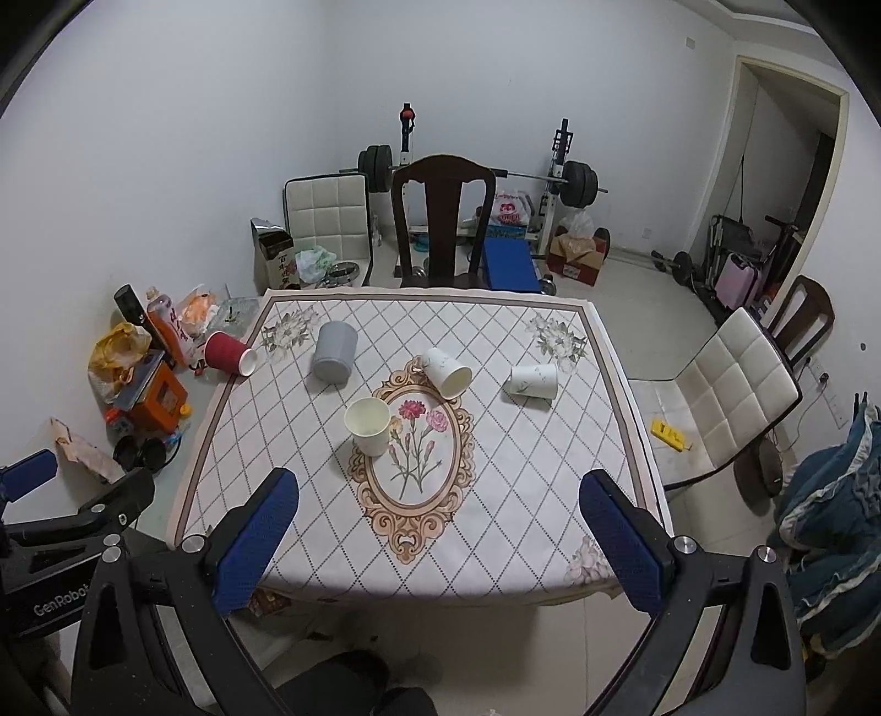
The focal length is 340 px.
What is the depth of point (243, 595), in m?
0.070
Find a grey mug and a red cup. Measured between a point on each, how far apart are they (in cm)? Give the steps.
Grey mug: at (335, 352), depth: about 62.8 cm
Red cup: at (230, 353), depth: about 63.3 cm
Difference in the image plane: about 25.0 cm
Depth difference = 63.3 - 62.8 = 0.5 cm
Straight-line distance = sqrt(difference in the image plane^2 + depth difference^2) = sqrt(25.0^2 + 0.5^2) = 25.0 cm
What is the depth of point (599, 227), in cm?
242.8
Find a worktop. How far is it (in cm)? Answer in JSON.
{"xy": [496, 524], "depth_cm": 50.0}
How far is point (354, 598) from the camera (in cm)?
43.4
